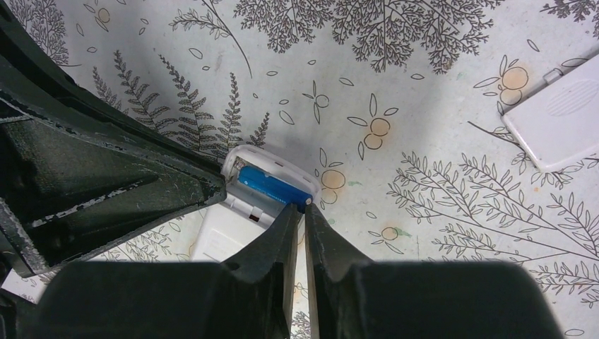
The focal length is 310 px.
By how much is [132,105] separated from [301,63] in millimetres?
105

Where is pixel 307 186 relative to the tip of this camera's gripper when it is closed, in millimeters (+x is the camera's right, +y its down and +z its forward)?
(3, -11, 10)

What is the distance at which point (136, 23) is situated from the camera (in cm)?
16.5

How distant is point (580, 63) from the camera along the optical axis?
4.97 inches

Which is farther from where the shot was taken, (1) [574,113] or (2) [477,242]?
(2) [477,242]

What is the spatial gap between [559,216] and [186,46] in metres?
0.206

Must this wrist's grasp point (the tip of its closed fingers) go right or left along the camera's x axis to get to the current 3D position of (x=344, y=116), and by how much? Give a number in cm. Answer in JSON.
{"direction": "right", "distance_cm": 2.2}

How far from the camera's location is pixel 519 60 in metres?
0.131

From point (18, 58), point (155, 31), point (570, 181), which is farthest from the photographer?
point (155, 31)

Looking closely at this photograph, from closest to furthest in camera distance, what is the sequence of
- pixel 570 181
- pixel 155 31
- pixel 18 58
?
pixel 18 58, pixel 570 181, pixel 155 31

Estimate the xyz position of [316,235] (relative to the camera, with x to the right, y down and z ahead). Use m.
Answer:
(0.005, 0.021, 0.102)

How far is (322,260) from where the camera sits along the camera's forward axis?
0.267ft

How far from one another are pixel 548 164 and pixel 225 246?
0.163 m

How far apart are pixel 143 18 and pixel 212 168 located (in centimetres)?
8.9

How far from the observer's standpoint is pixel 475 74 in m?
0.136

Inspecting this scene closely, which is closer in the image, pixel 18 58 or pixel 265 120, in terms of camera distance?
pixel 18 58

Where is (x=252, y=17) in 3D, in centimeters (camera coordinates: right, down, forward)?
(-2.5, -7.7, 15.1)

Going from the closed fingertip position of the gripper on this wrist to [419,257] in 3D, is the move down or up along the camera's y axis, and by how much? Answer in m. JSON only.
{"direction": "down", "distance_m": 0.027}

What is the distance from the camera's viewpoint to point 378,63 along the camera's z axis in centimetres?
14.4

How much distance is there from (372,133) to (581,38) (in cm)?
9.1

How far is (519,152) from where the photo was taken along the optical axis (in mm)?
141

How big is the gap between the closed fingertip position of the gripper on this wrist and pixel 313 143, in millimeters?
37

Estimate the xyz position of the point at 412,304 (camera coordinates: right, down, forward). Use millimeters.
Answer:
(11, 13, 31)

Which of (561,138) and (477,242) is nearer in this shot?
(561,138)

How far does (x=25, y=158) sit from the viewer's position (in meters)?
0.113

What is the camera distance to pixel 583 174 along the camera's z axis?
138mm
